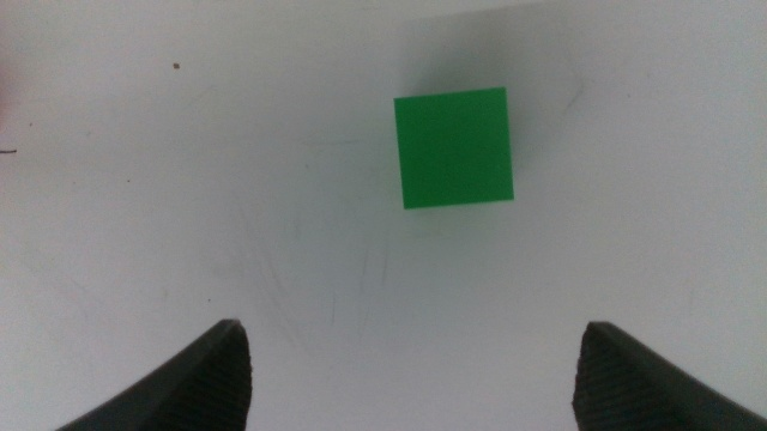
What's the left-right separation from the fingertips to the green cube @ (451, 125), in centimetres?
2 centimetres right.
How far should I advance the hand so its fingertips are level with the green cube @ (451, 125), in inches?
5 inches.
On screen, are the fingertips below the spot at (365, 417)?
No.
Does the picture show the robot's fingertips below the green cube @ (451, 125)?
Yes.
